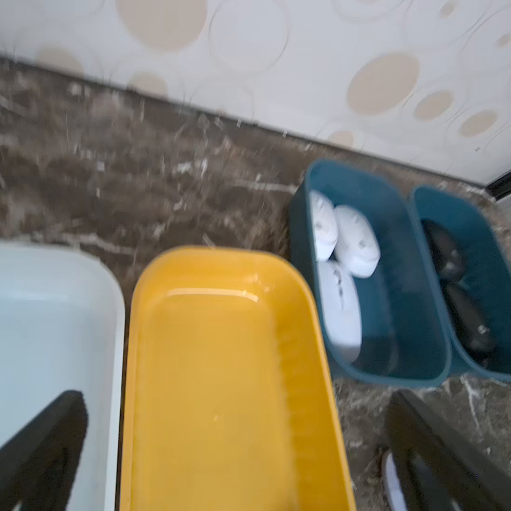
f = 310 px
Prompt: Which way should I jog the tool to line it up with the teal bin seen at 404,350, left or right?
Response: right

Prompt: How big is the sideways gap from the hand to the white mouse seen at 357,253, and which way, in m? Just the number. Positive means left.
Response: -0.155

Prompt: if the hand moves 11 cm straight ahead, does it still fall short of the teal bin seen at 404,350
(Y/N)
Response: Y

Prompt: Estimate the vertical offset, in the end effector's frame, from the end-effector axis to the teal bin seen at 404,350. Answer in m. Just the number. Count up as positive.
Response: -0.198

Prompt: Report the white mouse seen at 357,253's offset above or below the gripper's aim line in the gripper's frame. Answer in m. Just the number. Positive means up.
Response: -0.112

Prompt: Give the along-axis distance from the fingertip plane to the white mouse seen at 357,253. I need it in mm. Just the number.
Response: 276

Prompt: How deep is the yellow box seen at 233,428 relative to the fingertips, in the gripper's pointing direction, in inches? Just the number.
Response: 4.5

